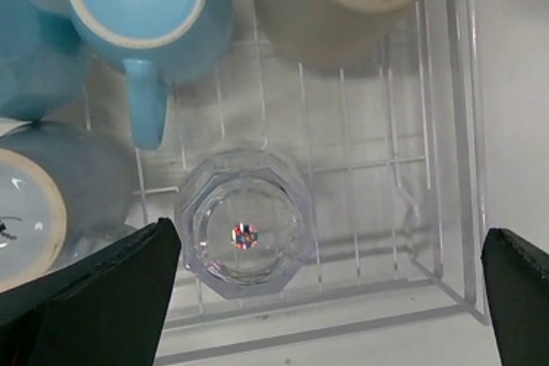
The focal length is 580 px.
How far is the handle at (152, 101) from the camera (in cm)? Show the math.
Actual size ≈ 1.8 cm
Opposite edges: (129, 105), (166, 100)
Size in the image = √((166 − 129)² + (105 − 100)²) = 37 px
Distance from the camera = focal length × actual size / size in the image = 580 × 1.8 / 37 = 28.2 cm
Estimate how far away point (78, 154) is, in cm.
29.4
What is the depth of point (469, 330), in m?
0.453
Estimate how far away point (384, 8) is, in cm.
24.0
